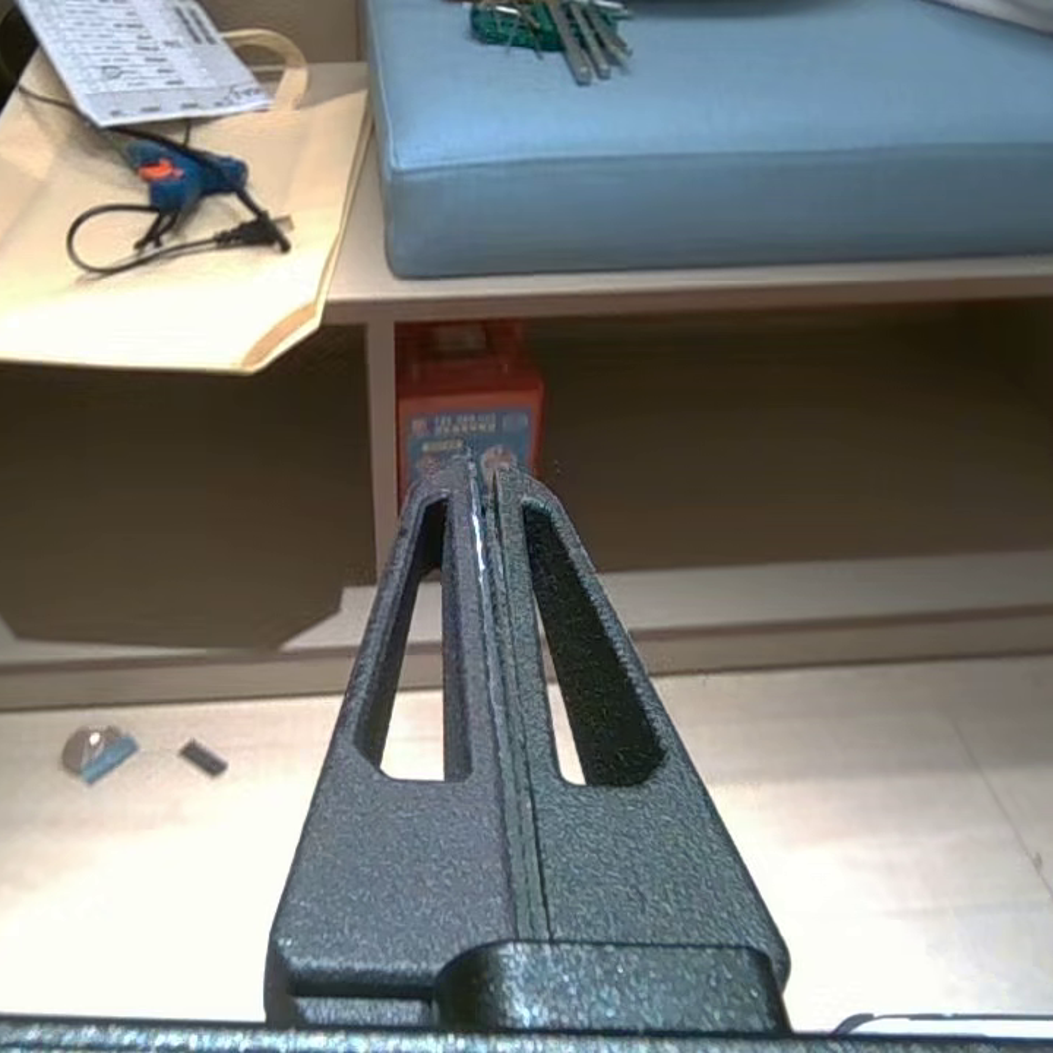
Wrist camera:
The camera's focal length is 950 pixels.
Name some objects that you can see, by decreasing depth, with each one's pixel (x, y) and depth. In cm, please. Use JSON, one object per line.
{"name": "red box", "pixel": [473, 388], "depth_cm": 84.5}
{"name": "white printed paper", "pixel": [120, 62], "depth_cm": 81.5}
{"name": "blue plastic tool", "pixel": [176, 180], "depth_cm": 70.1}

